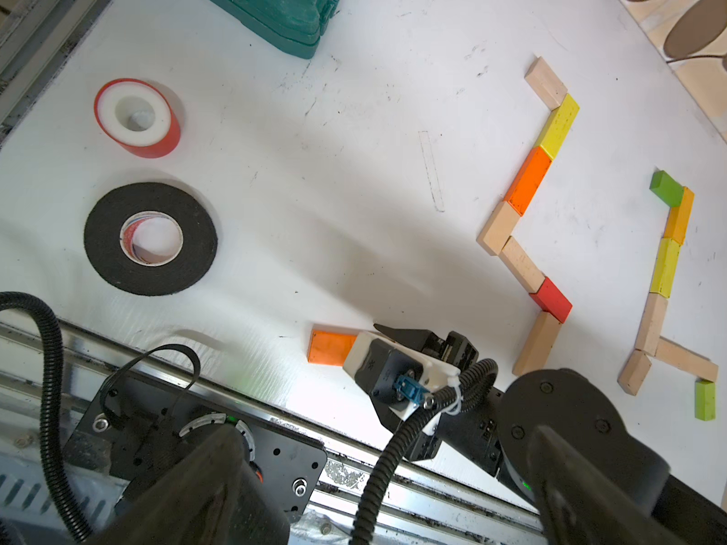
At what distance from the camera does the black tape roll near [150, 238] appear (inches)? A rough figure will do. 11 in.
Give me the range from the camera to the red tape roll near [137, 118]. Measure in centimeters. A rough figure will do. 26 cm.
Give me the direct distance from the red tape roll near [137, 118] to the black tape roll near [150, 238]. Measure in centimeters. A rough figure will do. 9 cm.
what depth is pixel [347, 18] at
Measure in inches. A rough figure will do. 13 in.
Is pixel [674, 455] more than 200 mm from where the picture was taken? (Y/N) Y.
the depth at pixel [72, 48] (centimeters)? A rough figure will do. 26 cm.
